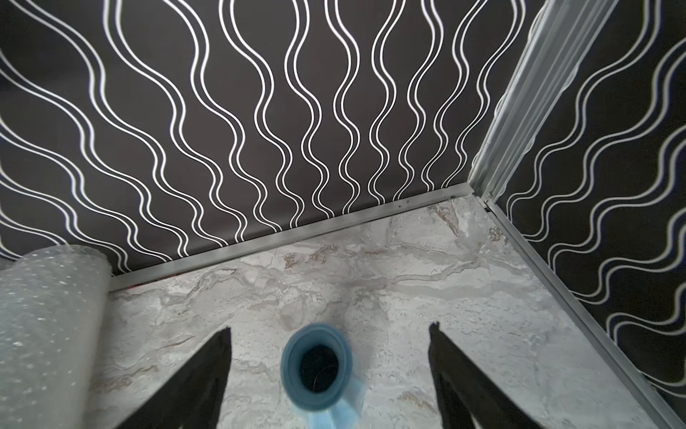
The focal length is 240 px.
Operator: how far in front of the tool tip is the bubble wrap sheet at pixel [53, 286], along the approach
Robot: 11.8 cm
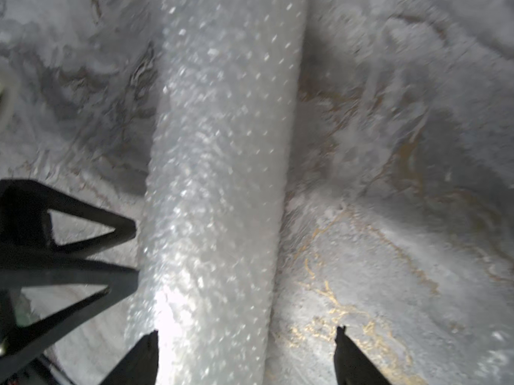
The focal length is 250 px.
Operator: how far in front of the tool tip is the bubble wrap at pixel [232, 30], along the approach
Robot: 10.0 cm
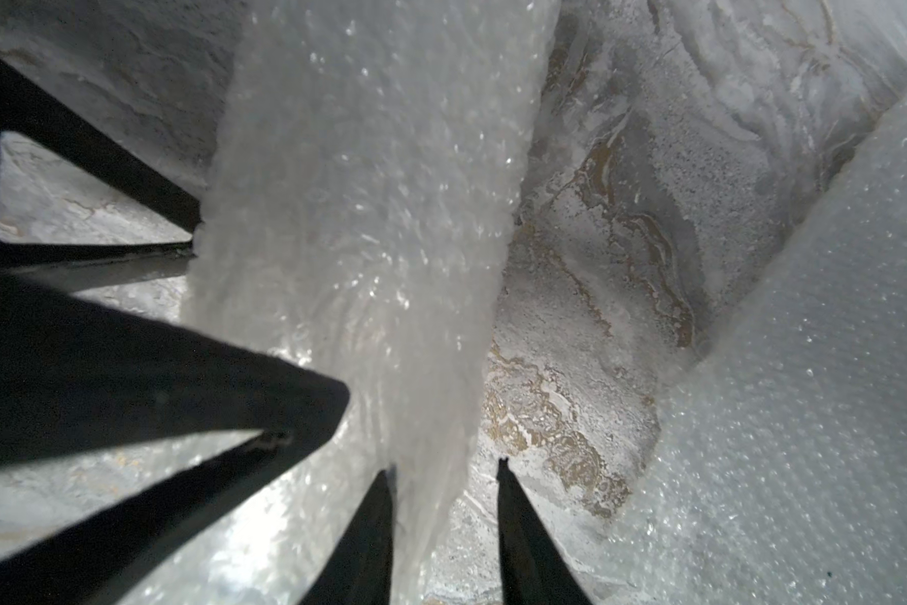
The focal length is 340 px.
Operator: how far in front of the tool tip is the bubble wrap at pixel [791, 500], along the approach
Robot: 7.9 cm
